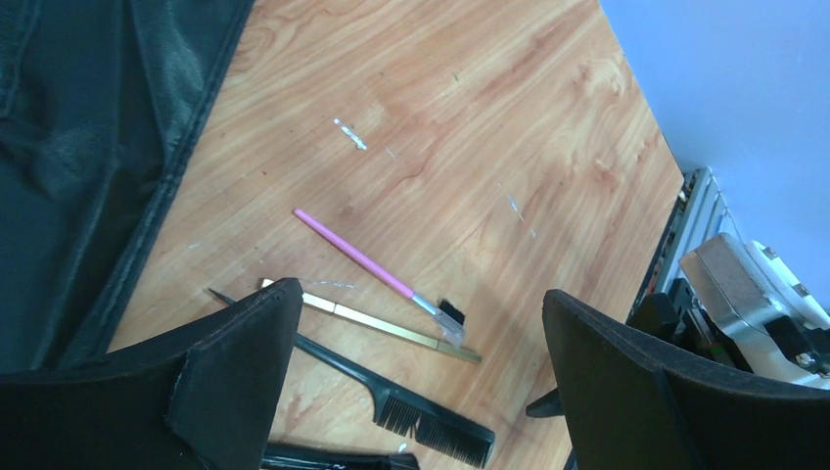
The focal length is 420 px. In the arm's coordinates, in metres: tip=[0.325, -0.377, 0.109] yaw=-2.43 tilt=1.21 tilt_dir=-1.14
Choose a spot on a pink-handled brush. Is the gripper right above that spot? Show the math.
Pink-handled brush: at (447, 315)
Where the gripper would land: (321, 307)
Error right in the image ≈ 0.087 m
Error up in the image ≈ 0.000 m
Image right, in the arm's axes = (cos(yaw), sin(yaw)) = (cos(-2.43), sin(-2.43)) = (-0.757, -0.653)
Image up, in the arm's axes = (-sin(yaw), cos(yaw)) = (0.653, -0.757)
Move = error right × image right + error up × image up = 0.087 × (-0.757, -0.653) + 0.000 × (0.653, -0.757) = (-0.066, -0.057) m
Goal = tip + move = (0.325, -0.377) + (-0.066, -0.057) = (0.259, -0.434) m
Length of the move = √((-0.066)² + (-0.057)²) = 0.087 m
Lined up (within 0.02 m)? 0.087 ≥ 0.02, so no
